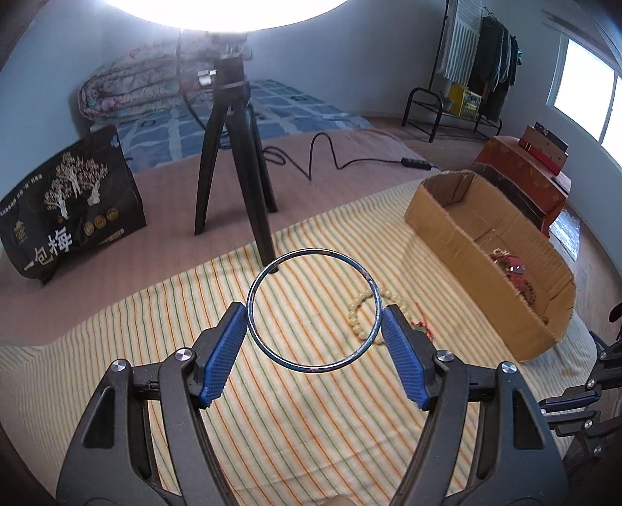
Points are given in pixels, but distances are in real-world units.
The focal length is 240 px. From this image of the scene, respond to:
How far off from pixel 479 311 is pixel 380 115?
2.028 m

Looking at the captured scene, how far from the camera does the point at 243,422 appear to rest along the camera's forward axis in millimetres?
135

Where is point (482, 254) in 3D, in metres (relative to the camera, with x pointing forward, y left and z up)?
(0.193, -0.168, -0.009)

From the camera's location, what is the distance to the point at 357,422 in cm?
14.3

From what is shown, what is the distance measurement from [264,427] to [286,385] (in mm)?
39

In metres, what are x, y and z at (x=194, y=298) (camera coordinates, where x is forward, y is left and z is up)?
(0.202, 0.110, -0.049)

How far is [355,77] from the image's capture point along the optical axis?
1.456 metres

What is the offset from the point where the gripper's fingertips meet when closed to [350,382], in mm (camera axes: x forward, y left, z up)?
(36, -31, -73)

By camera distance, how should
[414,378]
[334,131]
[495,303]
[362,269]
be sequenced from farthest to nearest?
[334,131] > [495,303] > [362,269] > [414,378]

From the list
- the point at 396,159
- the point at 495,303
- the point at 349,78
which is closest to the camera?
the point at 495,303

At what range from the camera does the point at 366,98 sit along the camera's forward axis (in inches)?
64.40

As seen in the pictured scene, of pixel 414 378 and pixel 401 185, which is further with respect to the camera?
pixel 401 185

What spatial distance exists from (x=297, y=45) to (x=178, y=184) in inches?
55.98

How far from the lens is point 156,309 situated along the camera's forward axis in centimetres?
18.7

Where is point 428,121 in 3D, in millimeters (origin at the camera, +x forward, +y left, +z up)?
(1912, -1131, 1207)

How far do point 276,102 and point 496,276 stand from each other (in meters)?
0.840

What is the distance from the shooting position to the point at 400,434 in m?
0.135

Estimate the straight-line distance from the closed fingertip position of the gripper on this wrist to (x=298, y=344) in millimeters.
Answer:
73

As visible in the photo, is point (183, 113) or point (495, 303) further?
point (183, 113)

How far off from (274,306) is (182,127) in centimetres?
60.7

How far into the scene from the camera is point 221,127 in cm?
17.4

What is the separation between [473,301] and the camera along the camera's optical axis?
224mm

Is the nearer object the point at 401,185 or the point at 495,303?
the point at 495,303

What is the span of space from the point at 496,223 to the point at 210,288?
1.361ft

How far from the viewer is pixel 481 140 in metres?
2.018

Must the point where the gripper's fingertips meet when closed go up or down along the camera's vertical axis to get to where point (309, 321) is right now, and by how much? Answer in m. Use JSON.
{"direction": "down", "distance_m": 0.031}

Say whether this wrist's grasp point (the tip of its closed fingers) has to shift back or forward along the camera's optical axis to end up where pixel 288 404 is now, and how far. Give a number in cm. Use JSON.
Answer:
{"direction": "forward", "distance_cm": 2.0}
